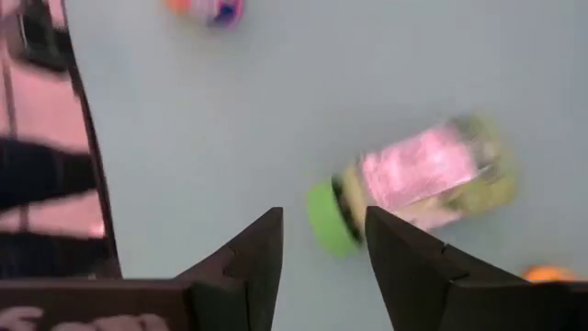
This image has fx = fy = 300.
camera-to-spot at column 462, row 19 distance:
184 mm
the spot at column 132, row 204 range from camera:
261 mm
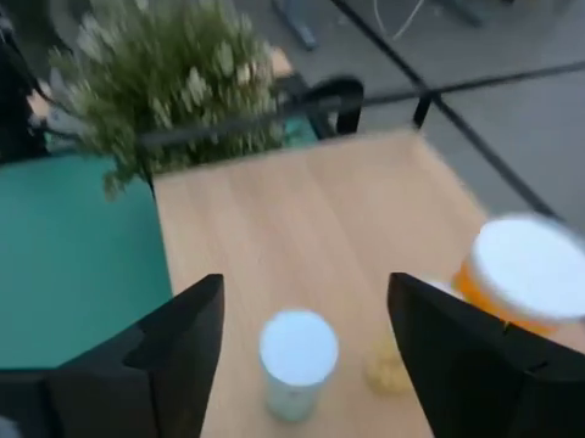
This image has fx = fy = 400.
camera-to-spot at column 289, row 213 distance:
244 mm
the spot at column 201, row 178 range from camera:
260 mm
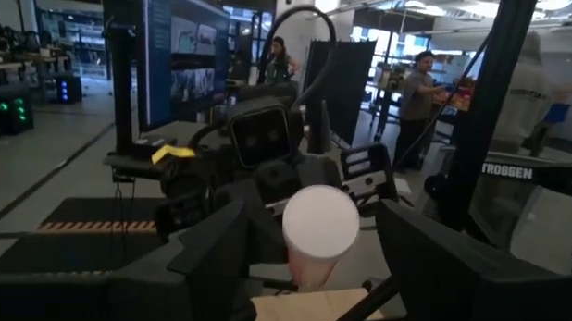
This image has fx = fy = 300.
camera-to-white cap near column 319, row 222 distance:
91 mm
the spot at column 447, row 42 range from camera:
4636 mm
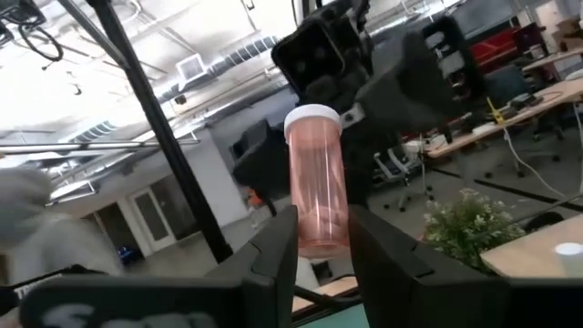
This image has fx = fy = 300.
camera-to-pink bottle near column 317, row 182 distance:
109 mm
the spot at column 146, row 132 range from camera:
4753 mm
